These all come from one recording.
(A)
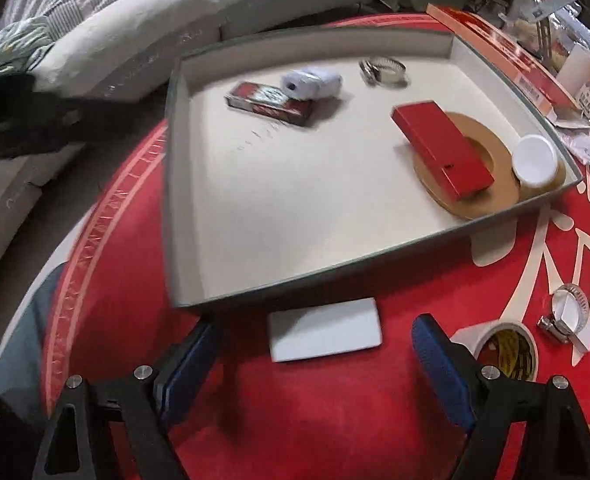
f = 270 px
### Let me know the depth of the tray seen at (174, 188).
13.1 centimetres or so.

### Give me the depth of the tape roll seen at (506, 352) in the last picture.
10.1 centimetres from the camera.

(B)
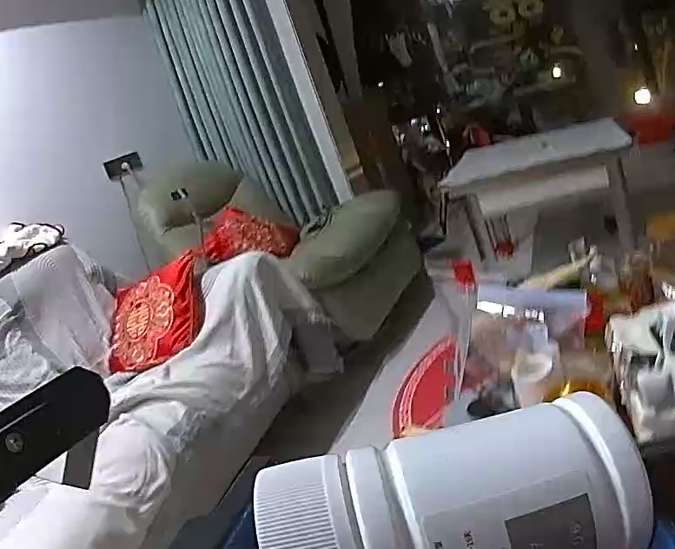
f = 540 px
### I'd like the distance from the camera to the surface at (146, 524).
That's 107.3 centimetres.

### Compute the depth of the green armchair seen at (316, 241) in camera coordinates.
Roughly 223.0 centimetres from the viewpoint.

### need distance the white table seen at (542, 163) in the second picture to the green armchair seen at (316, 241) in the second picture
Around 95.7 centimetres.

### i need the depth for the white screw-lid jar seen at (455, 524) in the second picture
Its depth is about 7.8 centimetres.

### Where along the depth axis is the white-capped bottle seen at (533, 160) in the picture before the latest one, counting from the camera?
Around 11.2 centimetres.

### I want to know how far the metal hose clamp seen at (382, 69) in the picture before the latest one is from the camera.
Approximately 19.6 centimetres.

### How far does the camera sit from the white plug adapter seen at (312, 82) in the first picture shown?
Looks like 15.4 centimetres.

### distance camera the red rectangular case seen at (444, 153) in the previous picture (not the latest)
The camera is 12.5 centimetres from the red rectangular case seen at (444, 153) in the previous picture (not the latest).

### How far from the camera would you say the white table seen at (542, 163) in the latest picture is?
Maybe 183.7 centimetres.

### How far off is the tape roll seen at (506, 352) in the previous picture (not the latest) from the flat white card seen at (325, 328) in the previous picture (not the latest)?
approx 10.1 centimetres

